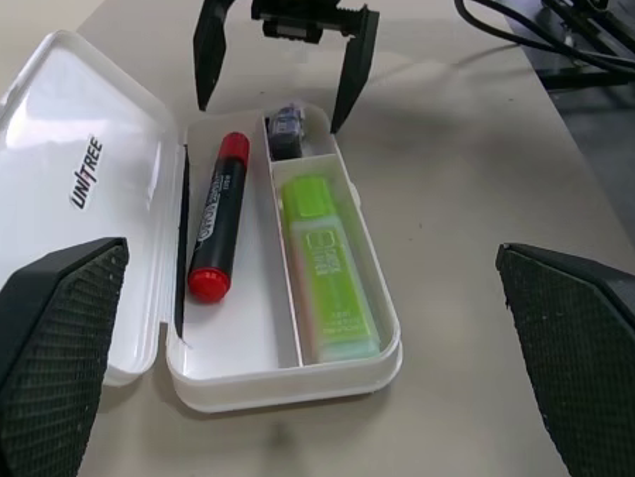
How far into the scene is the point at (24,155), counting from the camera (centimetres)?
Roughly 20.6 centimetres.
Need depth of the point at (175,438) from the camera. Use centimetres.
The camera is 19.6 centimetres from the point at (175,438).
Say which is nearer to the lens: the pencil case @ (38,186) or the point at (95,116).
The closer one is the pencil case @ (38,186).
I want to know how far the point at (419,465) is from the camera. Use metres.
Maybe 0.187 metres.
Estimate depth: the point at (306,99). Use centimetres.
Maybe 37.8 centimetres.
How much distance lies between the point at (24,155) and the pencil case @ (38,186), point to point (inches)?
approx 0.6 inches
